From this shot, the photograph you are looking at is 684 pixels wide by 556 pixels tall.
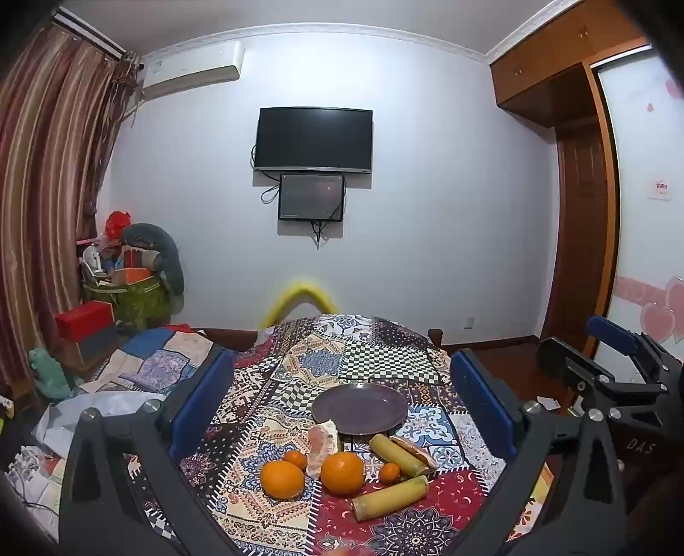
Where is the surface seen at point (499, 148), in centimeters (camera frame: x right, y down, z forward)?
(121.6, -98.7, 160.7)

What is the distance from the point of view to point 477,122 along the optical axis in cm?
155.6

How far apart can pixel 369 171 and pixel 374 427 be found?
1444 millimetres

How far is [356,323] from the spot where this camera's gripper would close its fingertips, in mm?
796

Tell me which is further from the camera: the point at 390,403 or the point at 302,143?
the point at 302,143

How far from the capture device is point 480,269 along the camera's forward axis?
1786mm

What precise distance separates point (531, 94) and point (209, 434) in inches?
93.07

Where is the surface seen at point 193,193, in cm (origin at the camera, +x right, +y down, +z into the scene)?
(-101.2, -55.2, 151.2)

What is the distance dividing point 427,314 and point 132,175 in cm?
248.8

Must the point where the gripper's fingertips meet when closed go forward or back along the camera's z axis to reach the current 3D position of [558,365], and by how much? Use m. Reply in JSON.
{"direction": "back", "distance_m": 0.030}

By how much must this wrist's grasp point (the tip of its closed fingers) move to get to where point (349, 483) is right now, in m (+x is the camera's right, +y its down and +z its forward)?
(0.008, 0.242, 0.140)

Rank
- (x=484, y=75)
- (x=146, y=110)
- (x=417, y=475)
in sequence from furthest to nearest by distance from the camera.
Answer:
(x=484, y=75) → (x=146, y=110) → (x=417, y=475)

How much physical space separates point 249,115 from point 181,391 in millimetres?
1856

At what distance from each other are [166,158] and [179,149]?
12.2 centimetres

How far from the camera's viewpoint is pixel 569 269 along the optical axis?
5.173 ft

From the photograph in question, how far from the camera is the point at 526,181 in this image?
167.3cm

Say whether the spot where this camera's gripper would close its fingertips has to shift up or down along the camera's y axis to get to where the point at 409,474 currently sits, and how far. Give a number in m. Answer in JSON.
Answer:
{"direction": "down", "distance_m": 0.259}

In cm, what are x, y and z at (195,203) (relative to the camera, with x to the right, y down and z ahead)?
(-99.7, -48.7, 152.6)

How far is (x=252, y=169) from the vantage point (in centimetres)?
152.8

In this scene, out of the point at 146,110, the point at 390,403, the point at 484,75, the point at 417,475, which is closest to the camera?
the point at 417,475

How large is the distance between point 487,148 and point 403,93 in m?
0.742

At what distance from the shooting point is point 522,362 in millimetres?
1684

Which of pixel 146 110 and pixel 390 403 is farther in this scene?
pixel 146 110

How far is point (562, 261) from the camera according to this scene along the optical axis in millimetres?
1632

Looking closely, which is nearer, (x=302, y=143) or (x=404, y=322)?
(x=302, y=143)

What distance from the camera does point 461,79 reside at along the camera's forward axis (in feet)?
4.842

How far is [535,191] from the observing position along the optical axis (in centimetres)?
169.5
